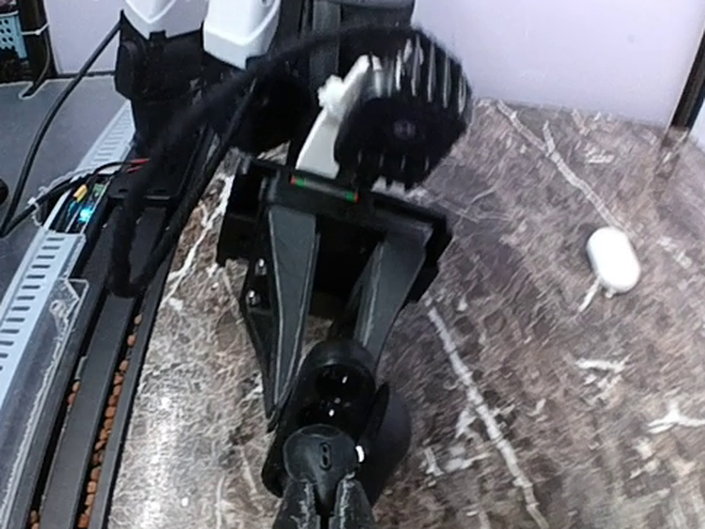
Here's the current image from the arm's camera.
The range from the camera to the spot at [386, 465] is 5.4 in.
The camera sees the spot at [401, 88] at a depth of 5.5 in.
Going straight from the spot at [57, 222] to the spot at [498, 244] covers 15.1 in.
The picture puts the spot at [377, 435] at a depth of 5.3 in.
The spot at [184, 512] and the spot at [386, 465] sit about 6.2 in from each other.
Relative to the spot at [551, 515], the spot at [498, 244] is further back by 6.6 in.
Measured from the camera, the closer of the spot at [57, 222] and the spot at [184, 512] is the spot at [184, 512].
